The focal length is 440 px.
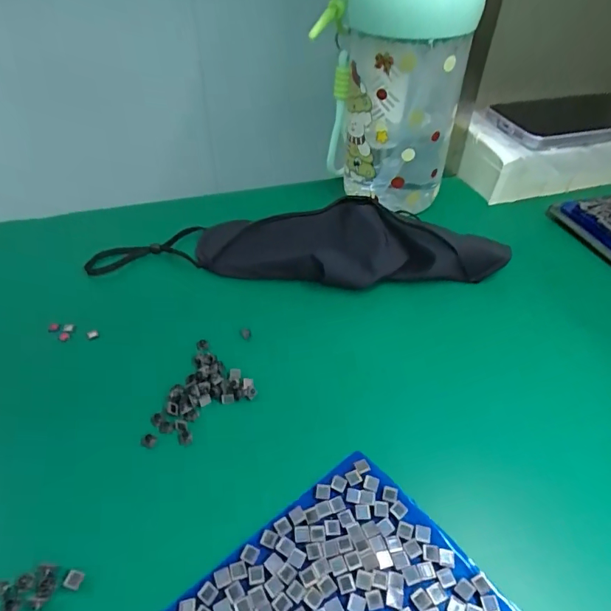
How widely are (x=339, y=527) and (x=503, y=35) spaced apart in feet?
1.180

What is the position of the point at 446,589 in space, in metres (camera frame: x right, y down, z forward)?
(0.055, 0.110, 0.169)

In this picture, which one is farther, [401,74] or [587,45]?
[587,45]

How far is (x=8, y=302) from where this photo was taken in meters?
0.336

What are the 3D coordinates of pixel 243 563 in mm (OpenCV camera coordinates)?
(-25, 103, 175)

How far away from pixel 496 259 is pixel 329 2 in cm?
20.9

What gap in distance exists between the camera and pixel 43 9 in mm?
172

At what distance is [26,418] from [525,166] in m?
0.462

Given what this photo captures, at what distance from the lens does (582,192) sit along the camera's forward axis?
40.3 cm

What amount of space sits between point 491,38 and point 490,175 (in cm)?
10.1

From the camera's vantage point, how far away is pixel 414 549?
0.588ft

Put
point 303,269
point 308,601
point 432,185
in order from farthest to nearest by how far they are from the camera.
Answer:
1. point 432,185
2. point 303,269
3. point 308,601

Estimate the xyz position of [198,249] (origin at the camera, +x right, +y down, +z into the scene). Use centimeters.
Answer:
(-7.8, -4.1, 32.0)

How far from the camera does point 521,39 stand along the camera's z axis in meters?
0.348

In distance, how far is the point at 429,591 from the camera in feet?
0.552

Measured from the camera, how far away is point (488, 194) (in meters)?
0.377

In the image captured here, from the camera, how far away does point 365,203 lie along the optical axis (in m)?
0.313

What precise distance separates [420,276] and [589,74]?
30.0 centimetres

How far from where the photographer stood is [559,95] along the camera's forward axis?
420mm

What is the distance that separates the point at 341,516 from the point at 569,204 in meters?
0.319

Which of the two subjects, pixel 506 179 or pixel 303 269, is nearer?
pixel 303 269

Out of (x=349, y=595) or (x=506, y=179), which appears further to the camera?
(x=506, y=179)

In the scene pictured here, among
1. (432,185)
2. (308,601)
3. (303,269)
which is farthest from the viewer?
(432,185)
